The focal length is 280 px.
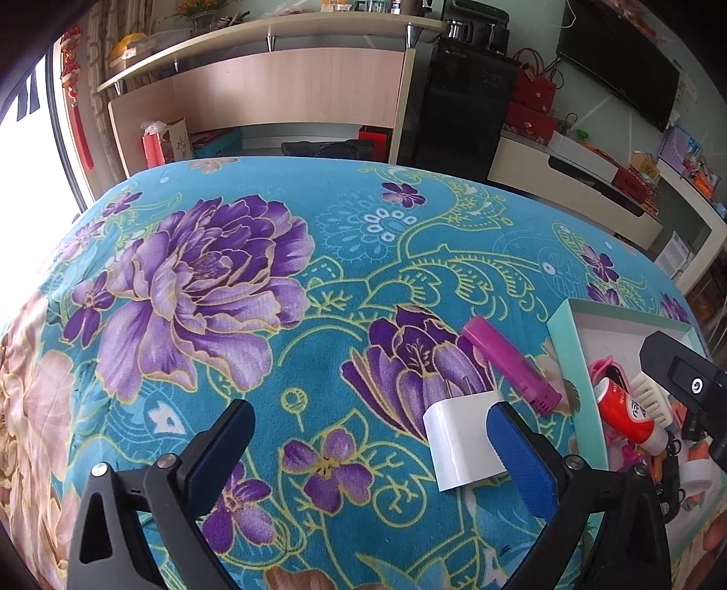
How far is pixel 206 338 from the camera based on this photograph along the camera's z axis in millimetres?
152

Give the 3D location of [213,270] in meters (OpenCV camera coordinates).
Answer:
(-0.117, -0.038, 0.185)

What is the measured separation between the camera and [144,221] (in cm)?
21.7

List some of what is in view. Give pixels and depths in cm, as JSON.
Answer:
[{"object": "teal floral cloth", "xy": [227, 282], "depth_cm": 18.0}, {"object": "magenta lighter", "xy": [511, 366], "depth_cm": 15.5}, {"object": "white plug adapter", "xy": [464, 443], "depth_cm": 11.0}]

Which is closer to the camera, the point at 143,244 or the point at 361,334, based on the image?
the point at 361,334

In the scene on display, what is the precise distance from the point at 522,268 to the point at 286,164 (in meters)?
0.287

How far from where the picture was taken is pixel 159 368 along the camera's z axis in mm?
135

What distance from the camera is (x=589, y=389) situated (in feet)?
0.406

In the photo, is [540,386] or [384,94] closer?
[540,386]

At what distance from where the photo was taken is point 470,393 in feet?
0.498

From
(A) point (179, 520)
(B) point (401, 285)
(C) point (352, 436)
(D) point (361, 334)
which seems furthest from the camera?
(B) point (401, 285)

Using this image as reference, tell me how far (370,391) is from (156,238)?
0.240 metres

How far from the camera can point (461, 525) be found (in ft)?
0.344

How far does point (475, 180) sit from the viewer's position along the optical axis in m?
1.066

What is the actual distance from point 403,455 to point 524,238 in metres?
0.233

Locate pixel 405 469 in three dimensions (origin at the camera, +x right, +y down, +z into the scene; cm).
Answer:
(1.8, 7.4, 12.3)

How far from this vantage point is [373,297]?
0.183 metres

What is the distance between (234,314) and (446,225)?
0.190 meters
